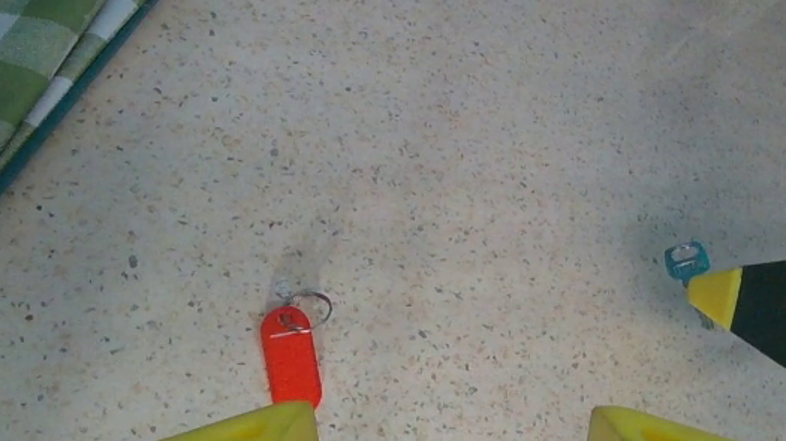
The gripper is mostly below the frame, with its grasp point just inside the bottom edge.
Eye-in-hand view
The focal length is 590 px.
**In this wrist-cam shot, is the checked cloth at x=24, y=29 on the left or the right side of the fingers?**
Left.

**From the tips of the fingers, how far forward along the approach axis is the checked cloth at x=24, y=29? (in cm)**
18.4 cm.

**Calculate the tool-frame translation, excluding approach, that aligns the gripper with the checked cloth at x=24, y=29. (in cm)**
18.2 cm to the left, 3.5 cm up.

